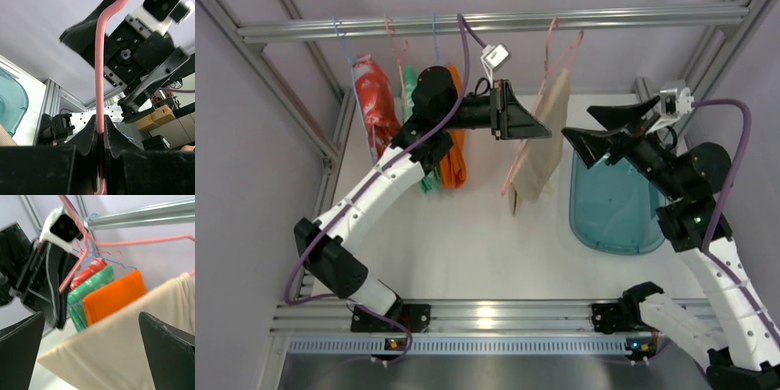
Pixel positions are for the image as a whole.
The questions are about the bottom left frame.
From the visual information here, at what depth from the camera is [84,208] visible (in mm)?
866

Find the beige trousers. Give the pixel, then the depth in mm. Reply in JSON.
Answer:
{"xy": [128, 345], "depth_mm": 259}

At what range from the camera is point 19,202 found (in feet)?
2.231

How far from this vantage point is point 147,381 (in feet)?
1.013

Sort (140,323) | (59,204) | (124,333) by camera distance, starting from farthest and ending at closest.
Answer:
(59,204)
(124,333)
(140,323)

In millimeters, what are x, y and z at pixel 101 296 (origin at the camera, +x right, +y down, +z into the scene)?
(12, 13, 488)

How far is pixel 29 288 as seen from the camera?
0.225m

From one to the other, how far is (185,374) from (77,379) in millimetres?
243

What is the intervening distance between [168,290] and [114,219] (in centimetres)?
20.9

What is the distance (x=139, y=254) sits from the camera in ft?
2.555

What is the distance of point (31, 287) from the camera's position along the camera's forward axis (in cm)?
22.6

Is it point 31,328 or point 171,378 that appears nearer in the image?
point 171,378

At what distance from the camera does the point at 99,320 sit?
49.7 centimetres

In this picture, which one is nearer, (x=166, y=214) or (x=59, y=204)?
(x=166, y=214)

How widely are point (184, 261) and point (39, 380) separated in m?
0.748

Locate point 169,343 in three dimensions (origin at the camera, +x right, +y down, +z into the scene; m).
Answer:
(0.042, 0.030, 0.092)

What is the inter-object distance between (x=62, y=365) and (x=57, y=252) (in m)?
0.180

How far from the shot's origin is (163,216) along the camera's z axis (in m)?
0.269
